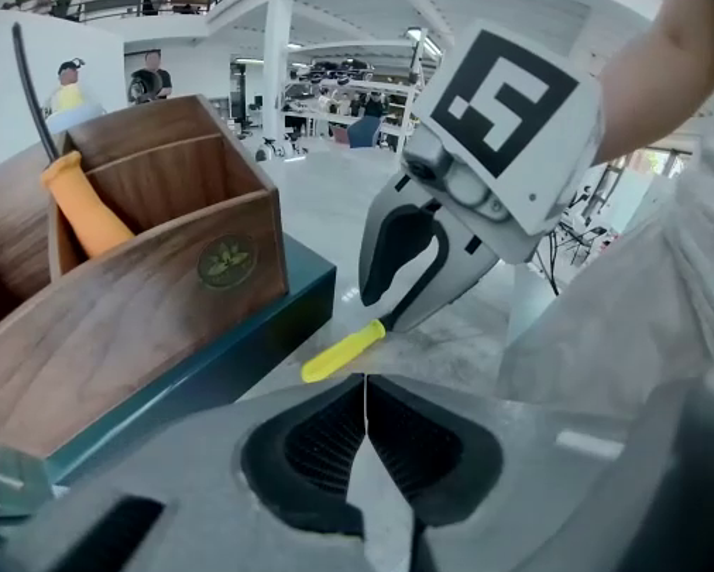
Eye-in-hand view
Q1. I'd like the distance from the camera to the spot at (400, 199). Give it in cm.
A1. 14.2 cm.

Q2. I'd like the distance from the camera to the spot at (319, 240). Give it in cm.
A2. 30.5 cm.

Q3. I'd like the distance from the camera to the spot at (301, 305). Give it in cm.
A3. 15.2 cm.

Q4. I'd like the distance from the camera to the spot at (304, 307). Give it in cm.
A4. 15.6 cm.

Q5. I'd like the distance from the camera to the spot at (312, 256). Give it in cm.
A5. 17.0 cm.

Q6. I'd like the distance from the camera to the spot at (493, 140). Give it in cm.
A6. 6.8 cm.

